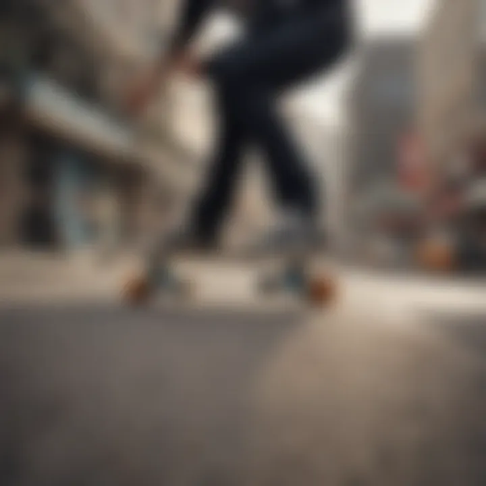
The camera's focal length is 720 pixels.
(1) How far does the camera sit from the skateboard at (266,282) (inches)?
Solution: 104.9 inches
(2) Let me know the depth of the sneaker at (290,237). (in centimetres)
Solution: 251.3 centimetres
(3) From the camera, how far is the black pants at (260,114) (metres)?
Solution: 2.570 metres
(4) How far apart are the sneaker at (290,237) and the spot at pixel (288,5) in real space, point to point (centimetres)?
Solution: 83.9 centimetres
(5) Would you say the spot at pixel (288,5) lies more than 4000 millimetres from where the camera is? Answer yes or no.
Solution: no
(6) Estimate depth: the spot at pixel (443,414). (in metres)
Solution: 1.700 metres
